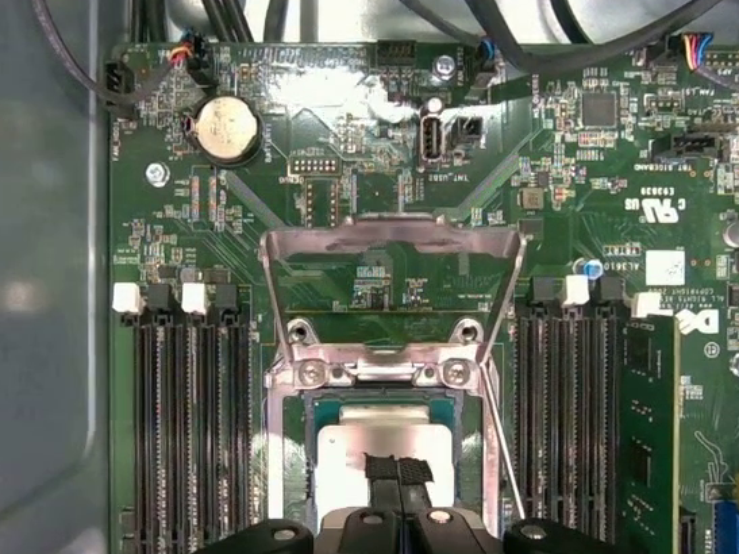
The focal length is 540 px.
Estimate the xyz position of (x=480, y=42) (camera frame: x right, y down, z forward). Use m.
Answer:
(0.033, -0.069, 0.157)

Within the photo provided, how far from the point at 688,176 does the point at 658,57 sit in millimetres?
41

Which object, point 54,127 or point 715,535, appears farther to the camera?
point 715,535

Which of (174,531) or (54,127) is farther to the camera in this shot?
(174,531)

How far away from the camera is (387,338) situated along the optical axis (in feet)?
0.587

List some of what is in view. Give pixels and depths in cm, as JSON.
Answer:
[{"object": "green board", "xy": [584, 188], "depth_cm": 18.1}, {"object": "cpu", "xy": [343, 449], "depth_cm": 17.0}]

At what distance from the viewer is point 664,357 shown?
0.151 meters

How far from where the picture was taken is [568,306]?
168 millimetres

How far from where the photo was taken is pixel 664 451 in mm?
151

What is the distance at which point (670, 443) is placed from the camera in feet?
0.487

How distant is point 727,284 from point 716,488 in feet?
0.228

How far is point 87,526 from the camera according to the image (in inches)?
6.56

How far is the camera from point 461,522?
10.7 cm

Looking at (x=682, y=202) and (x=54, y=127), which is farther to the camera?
(x=682, y=202)

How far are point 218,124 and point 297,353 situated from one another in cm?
7.8

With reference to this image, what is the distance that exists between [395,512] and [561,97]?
143 millimetres

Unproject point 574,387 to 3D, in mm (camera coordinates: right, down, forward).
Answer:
(68, 37, 178)

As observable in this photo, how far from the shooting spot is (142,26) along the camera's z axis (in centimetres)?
19.2
